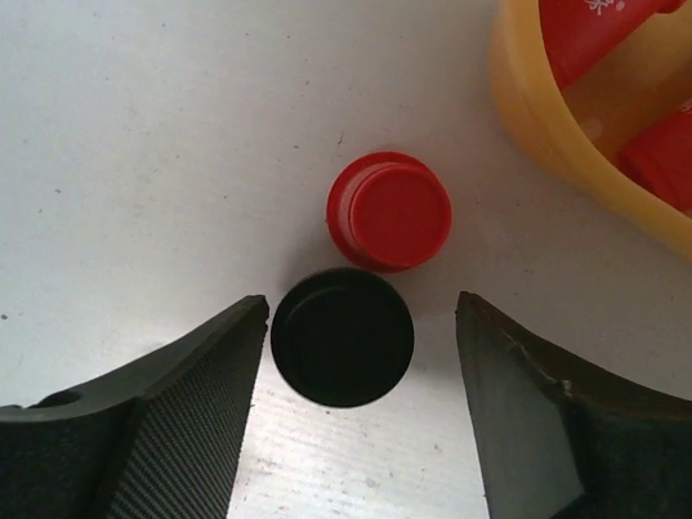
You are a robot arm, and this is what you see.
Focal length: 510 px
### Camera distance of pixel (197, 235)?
About 161 mm from the camera.

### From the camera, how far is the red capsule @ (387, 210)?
Roughly 118 mm from the viewpoint.

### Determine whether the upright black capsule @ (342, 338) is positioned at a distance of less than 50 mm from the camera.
No

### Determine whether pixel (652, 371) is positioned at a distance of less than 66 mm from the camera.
No

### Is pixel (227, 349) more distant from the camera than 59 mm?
Yes

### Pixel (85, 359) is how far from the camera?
It's about 169 mm away.

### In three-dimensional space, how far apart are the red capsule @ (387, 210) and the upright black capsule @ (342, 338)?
It's about 32 mm.

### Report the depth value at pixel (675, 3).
Looks like 125 mm.

